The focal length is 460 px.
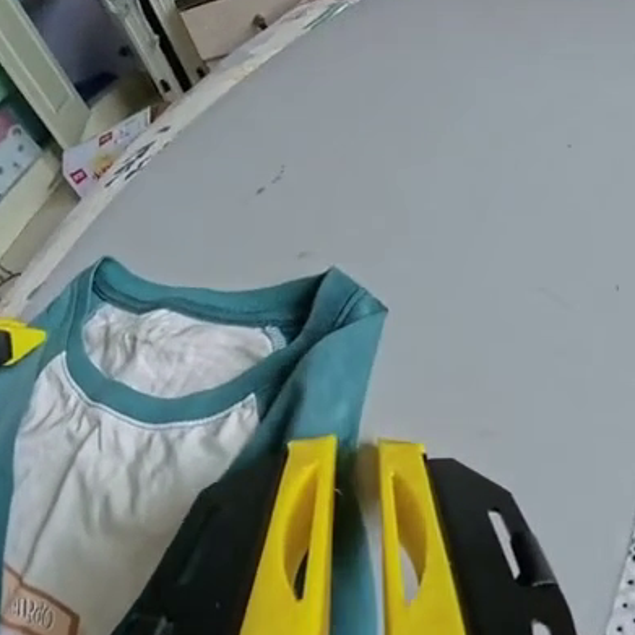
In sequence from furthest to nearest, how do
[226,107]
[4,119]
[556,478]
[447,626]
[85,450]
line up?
1. [4,119]
2. [226,107]
3. [85,450]
4. [556,478]
5. [447,626]

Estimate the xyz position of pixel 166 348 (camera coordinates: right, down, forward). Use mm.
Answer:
(-86, 14, 260)

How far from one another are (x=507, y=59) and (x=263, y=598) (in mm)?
542

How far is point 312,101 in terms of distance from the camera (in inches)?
18.51

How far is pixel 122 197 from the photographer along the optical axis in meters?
0.47

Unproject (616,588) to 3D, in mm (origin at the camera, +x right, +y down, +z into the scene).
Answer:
(117, 96, 132)

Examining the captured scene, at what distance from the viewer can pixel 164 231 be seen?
0.39m

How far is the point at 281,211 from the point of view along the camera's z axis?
1.130 ft

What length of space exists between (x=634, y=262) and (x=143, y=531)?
29.5cm

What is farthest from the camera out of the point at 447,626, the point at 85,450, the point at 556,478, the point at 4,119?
the point at 4,119

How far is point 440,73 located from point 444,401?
0.38 meters

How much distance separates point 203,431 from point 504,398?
14.4 centimetres

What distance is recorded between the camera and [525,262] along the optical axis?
0.25 meters

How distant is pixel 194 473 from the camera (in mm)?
203

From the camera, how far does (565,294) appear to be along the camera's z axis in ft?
0.75

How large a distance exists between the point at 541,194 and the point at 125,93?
252.3 centimetres

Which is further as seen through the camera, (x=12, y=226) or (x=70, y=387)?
(x=12, y=226)

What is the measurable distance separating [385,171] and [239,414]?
0.22 metres

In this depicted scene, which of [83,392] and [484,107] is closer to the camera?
[83,392]

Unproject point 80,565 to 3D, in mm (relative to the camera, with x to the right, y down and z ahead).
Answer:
(-125, 117, 194)

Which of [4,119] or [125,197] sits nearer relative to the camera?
[125,197]

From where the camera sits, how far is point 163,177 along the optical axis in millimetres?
462

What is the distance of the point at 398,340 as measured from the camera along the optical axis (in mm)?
240
